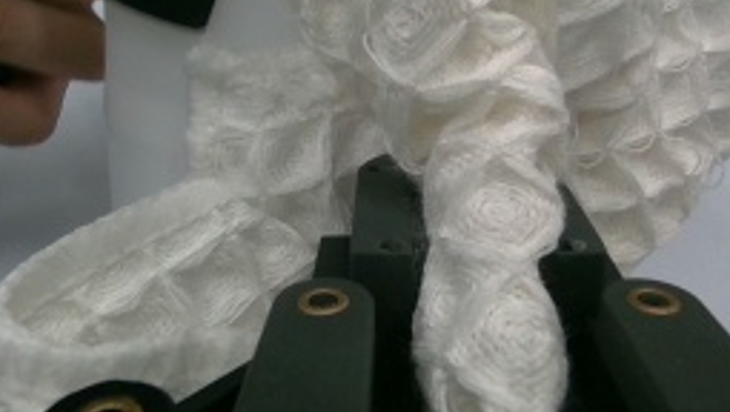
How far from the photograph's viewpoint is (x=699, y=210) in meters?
0.24

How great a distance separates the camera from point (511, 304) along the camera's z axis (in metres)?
0.07

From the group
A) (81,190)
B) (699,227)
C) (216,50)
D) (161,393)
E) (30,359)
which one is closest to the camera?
(161,393)

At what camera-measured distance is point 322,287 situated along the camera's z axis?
2.99 inches

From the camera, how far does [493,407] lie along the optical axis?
0.219ft

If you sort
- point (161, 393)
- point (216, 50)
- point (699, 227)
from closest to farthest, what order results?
1. point (161, 393)
2. point (216, 50)
3. point (699, 227)

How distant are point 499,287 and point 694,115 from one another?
0.08 meters

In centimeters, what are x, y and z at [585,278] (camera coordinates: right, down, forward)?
(2.7, 0.9, 7.6)

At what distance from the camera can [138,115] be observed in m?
0.15

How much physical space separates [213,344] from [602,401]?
67mm

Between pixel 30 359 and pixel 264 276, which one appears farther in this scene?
pixel 264 276

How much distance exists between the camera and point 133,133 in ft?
0.49

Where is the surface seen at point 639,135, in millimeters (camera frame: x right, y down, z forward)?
(52, -13, 114)

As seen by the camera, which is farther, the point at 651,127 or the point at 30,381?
the point at 651,127

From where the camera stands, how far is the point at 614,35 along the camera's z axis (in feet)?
0.31

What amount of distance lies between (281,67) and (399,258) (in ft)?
0.15

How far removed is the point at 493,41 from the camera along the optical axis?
8.2 cm

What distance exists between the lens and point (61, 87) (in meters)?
0.19

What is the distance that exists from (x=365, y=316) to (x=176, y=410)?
0.02 m

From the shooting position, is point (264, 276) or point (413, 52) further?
point (264, 276)

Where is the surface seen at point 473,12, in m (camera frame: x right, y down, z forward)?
(0.014, -0.026, 0.080)

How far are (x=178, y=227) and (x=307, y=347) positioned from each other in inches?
2.27
